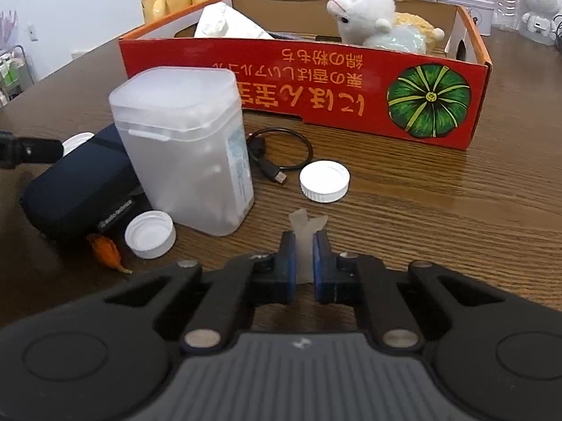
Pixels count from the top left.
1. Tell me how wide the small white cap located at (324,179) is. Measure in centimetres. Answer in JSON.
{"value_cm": 2.9}
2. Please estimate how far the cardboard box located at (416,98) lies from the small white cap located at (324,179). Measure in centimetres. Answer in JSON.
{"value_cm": 8.8}
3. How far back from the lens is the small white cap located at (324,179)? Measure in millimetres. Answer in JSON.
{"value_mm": 202}
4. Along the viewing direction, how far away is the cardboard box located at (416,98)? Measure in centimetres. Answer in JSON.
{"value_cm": 22.1}
